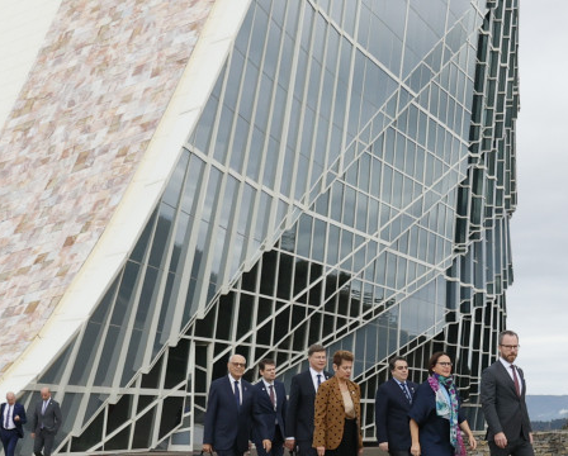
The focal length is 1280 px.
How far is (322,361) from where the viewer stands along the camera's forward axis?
43.0 ft

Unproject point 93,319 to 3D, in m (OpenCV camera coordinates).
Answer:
(-3.45, 1.65, 23.34)

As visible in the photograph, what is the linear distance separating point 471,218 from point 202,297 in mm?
20156

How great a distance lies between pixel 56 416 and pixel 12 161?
8.60m

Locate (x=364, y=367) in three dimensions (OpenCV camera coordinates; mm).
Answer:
(2243, 3888, 36130)

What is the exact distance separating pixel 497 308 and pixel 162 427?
2513cm

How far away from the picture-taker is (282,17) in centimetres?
2851

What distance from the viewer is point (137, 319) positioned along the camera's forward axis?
2457 cm

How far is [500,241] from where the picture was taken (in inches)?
1906

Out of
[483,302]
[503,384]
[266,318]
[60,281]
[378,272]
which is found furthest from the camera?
[483,302]

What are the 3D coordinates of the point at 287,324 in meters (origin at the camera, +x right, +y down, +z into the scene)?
(0.07, 2.27, 30.46)

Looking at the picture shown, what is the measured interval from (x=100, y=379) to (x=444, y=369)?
1364cm

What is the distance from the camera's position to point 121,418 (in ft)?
81.1

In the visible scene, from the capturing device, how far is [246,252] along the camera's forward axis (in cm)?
2794

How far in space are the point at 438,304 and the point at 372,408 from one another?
5.43 metres

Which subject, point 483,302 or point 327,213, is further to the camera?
point 483,302

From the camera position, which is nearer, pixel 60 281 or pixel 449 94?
pixel 60 281

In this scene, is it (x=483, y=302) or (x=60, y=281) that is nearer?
(x=60, y=281)

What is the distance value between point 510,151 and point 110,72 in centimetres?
2648

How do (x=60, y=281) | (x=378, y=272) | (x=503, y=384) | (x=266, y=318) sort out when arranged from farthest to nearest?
(x=378, y=272), (x=266, y=318), (x=60, y=281), (x=503, y=384)

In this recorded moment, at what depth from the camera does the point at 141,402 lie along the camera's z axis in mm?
25256

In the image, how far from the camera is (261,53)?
2780 centimetres

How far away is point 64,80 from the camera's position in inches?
1143
